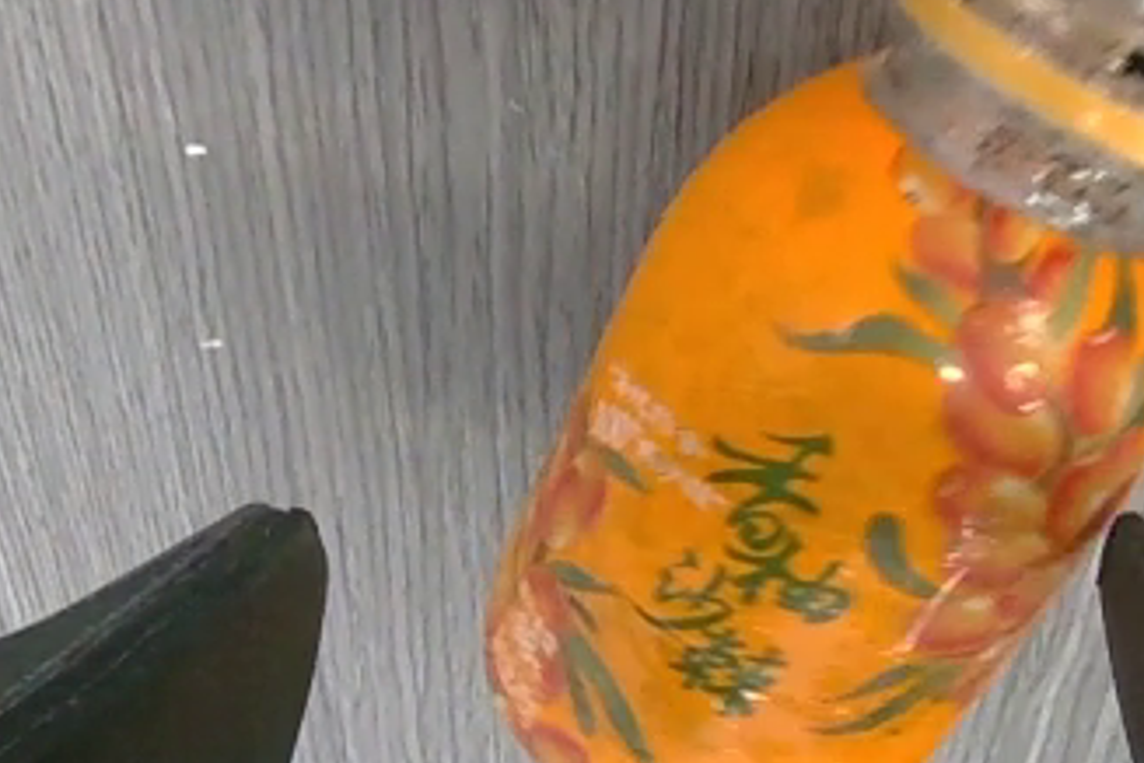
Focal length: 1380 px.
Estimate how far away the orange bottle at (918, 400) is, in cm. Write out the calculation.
Actual size ~ 5.4 cm
Opposite edges: (650, 239), (1109, 515)
Size in the image = sqrt((1109 - 650)**2 + (515 - 239)**2) = 536 px
Distance = focal length * actual size / size in the image = 1380 * 5.4 / 536 = 13.9 cm
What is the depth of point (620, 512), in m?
0.141
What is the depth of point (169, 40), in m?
0.189
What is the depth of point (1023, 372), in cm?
12.6
